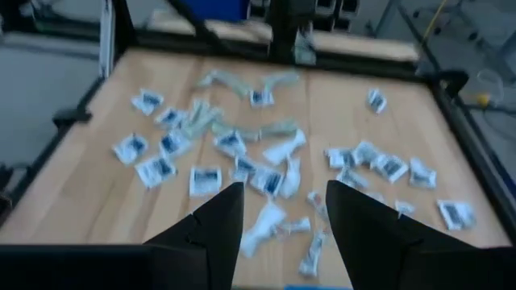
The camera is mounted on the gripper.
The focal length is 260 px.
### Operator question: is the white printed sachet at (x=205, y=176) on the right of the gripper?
No

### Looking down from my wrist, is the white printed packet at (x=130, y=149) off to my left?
Yes

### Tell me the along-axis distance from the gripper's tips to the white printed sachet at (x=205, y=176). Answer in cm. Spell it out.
Twenty-seven centimetres

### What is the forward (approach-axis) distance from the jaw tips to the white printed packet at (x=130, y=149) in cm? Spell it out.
Thirty-one centimetres

